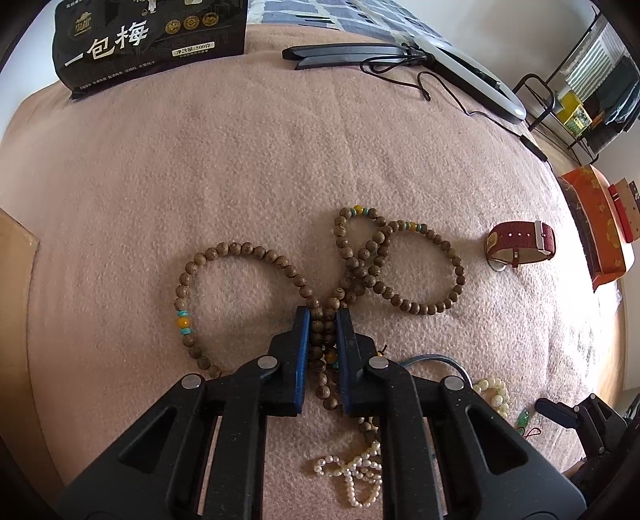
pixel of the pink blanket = (240,160)
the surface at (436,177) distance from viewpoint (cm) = 17.4
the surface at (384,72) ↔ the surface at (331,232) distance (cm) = 22.8
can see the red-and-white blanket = no
